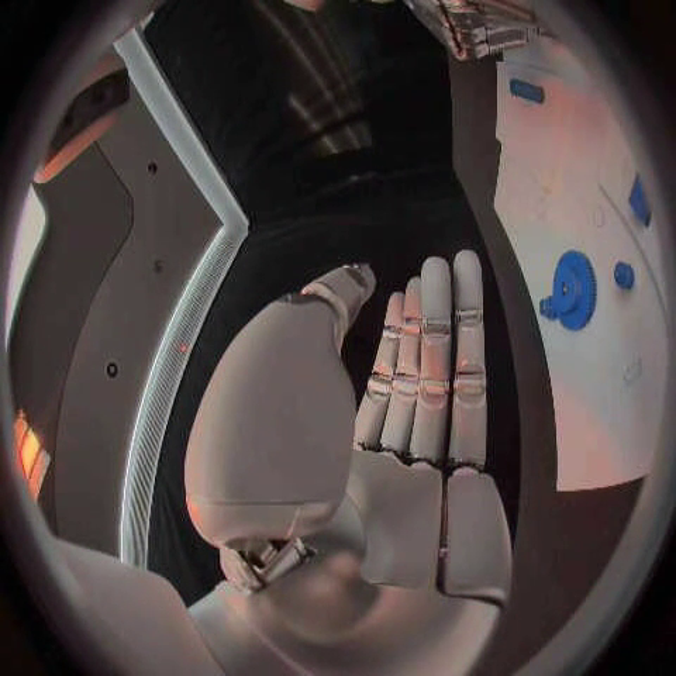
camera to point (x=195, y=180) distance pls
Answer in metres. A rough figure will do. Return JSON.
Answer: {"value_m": 1.13}
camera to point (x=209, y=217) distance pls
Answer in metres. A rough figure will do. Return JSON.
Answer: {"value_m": 1.28}
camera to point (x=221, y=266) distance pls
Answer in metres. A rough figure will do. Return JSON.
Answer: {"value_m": 1.37}
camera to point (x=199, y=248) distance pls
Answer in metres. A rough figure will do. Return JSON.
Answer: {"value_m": 1.24}
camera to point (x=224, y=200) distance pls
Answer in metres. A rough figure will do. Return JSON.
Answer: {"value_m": 1.36}
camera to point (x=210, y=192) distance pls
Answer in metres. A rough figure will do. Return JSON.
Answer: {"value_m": 1.25}
